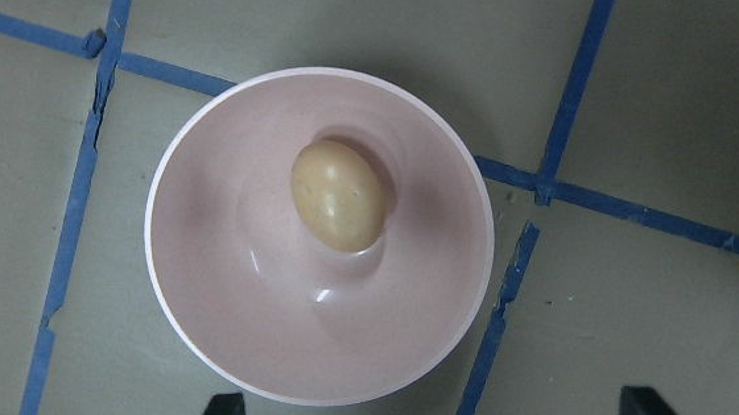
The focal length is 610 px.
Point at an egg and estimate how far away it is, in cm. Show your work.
Position in the image: (338, 191)
Edges: (306, 148), (370, 244)
Size in the image = sqrt((370 - 306)^2 + (244 - 148)^2) = 115 px
Physical size: about 5.6 cm
Depth = focal length * physical size / size in the image = 610 * 5.6 / 115 = 29.7 cm
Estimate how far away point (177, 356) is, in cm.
34.0
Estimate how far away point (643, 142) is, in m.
0.315
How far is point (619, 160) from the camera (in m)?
0.317
